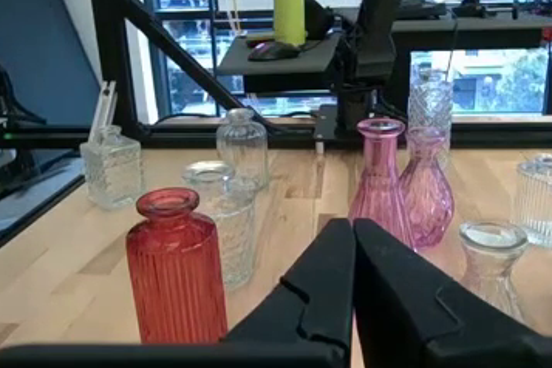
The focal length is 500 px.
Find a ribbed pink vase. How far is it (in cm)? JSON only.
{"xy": [429, 200], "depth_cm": 46.9}
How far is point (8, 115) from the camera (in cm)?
83.5
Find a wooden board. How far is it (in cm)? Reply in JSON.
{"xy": [47, 293], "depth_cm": 42.8}
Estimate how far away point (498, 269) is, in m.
0.268
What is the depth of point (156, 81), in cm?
311.3
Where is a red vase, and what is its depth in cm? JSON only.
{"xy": [170, 243], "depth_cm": 27.4}
